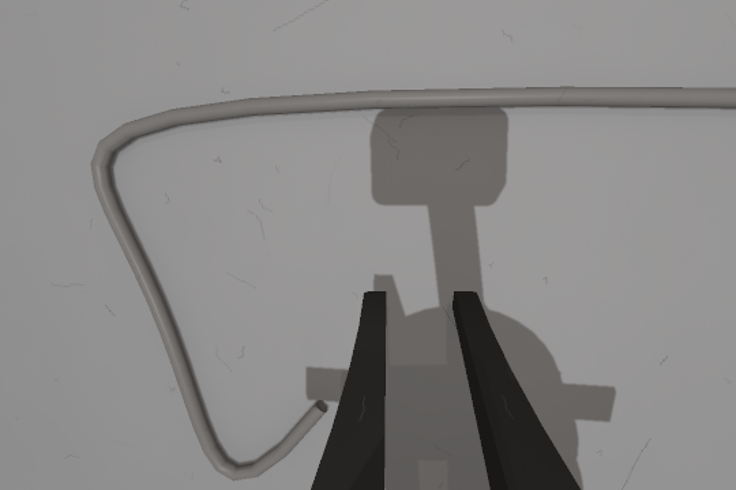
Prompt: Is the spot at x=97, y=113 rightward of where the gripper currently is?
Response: No.

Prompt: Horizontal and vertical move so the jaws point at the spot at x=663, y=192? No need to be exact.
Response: 0.08 m right, 0.03 m up.

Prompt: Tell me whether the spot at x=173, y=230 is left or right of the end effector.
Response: Left.

